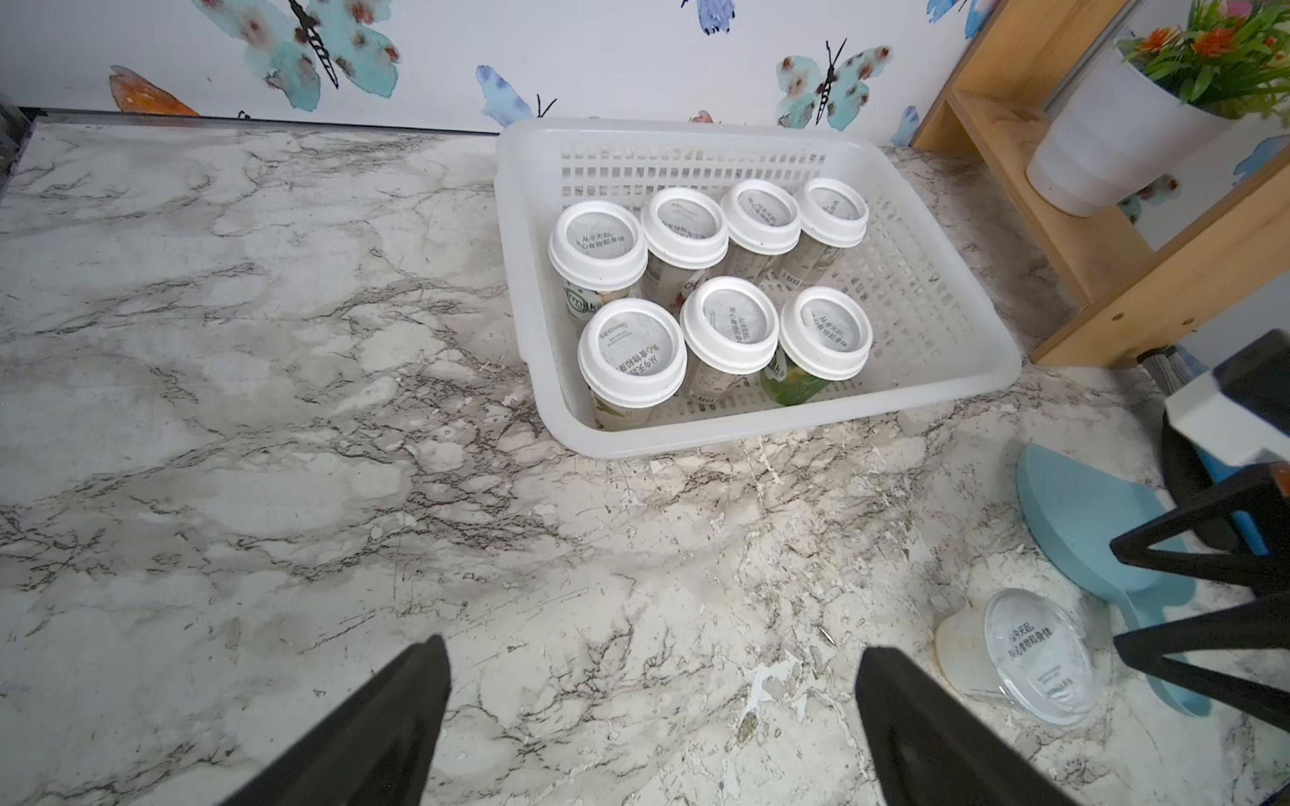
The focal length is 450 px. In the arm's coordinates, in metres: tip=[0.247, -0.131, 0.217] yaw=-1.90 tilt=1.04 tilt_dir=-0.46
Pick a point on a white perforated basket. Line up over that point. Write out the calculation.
White perforated basket: pixel (947, 354)
Spot straight below the gripper: (578, 694)
Gap right in the image ~ 0.256 m
Gap up in the image ~ 0.207 m
Image right, in the arm's axes = (cos(yaw), sin(yaw)) = (cos(-1.90), sin(-1.90)) = (-0.323, -0.946)
Image up, in the arm's axes = (-sin(yaw), cos(yaw)) = (0.946, -0.323)
Move = gap right * image right + gap up * image up = 0.256 * (-0.323, -0.946) + 0.207 * (0.946, -0.323) = (0.113, -0.309) m
Goal = tip + move = (0.247, -0.131) + (0.113, -0.309) = (0.360, -0.440) m
Length of the move = sqrt(0.113**2 + (-0.309)**2) = 0.329 m
Already lined up (within 0.02 m)? 0.329 >= 0.02, so no
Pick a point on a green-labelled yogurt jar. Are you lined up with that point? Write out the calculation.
Green-labelled yogurt jar: pixel (826, 331)
Spot straight below the gripper: (578, 694)
Gap right in the image ~ 0.154 m
Gap up in the image ~ 0.208 m
Image right, in the arm's axes = (cos(yaw), sin(yaw)) = (cos(-1.90), sin(-1.90)) = (-0.323, -0.946)
Image up, in the arm's axes = (-sin(yaw), cos(yaw)) = (0.946, -0.323)
Move = gap right * image right + gap up * image up = 0.154 * (-0.323, -0.946) + 0.208 * (0.946, -0.323) = (0.147, -0.213) m
Goal = tip + move = (0.247, -0.131) + (0.147, -0.213) = (0.394, -0.344) m
Length of the move = sqrt(0.147**2 + (-0.213)**2) = 0.259 m
Lined up (within 0.02 m)? 0.259 >= 0.02, so no
